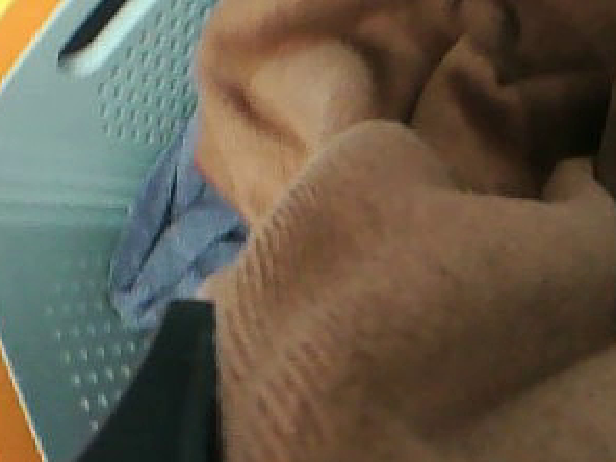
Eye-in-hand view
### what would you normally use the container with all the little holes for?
it's normally used for holding or carrying laundry.

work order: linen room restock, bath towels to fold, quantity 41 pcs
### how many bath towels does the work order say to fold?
it says to fold 41 pcs.

### How far off is the perforated laundry basket at (5, 254) from the point at (82, 292)? In cm, please.
4.1

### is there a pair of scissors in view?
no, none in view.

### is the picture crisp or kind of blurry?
it's fairly blurry, with soft edges and not much fine detail.

### Compared with the point at (192, 340), is the perforated laundry basket at (5, 254) closer to the camera?
Nope

